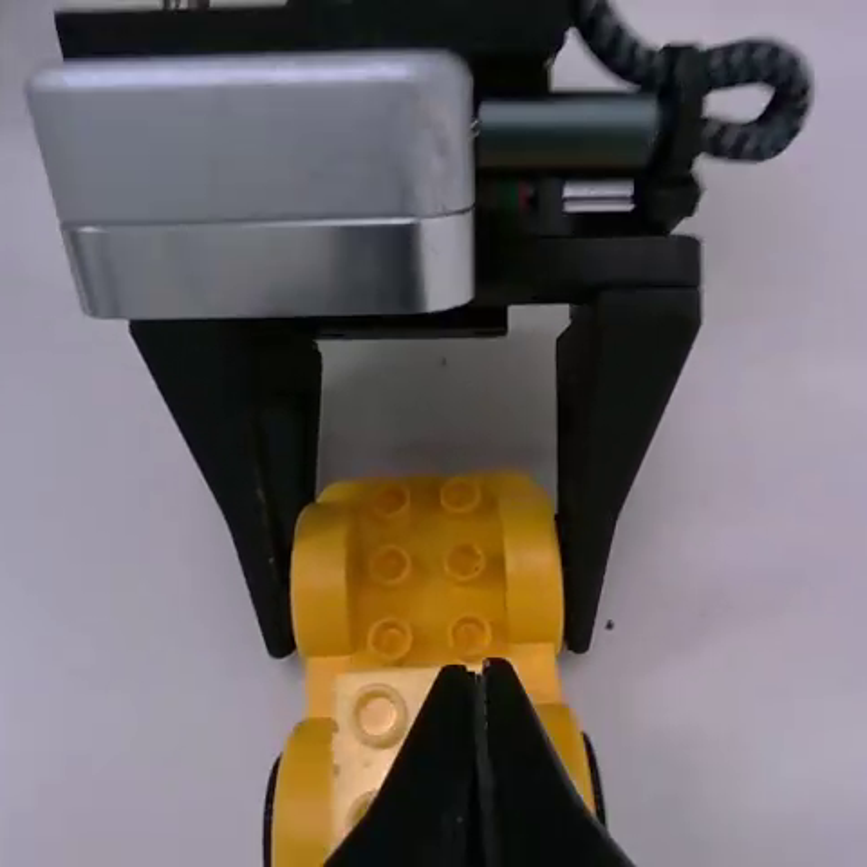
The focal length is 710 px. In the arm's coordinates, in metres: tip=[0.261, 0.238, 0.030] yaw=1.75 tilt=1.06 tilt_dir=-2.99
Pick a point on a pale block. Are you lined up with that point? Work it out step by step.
Pale block: at (376, 703)
Where the gripper would land if it went straight down: (464, 788)
Gap right in the picture ≈ -0.018 m
Gap up in the picture ≈ 0.011 m
Picture right, in the arm's axes = (cos(yaw), sin(yaw)) = (cos(1.75), sin(1.75)) = (-0.178, 0.984)
Picture up, in the arm's axes = (-sin(yaw), cos(yaw)) = (-0.984, -0.178)
Move = gap right · picture right + gap up · picture up = -0.018 · (-0.178, 0.984) + 0.011 · (-0.984, -0.178) = (-0.008, -0.020) m
New position = tip + move = (0.261, 0.238) + (-0.008, -0.020) = (0.253, 0.218) m
Length of the move = √((-0.008)² + (-0.020)²) = 0.022 m
Lined up (within 0.02 m)? 0.022 ≥ 0.02, so no
